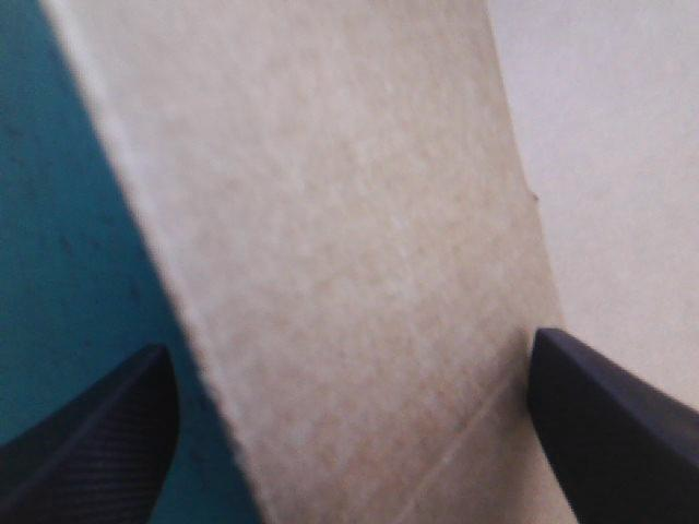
Comparing the surface at (572, 51) with the surface at (66, 487), the nearer to the camera is the surface at (66, 487).
The camera sees the surface at (594, 294) at a depth of 0.178 meters.
Judging by eye, the surface at (640, 306) is 0.178 meters from the camera.
The distance between the lens and the surface at (126, 403) is 0.096 meters.
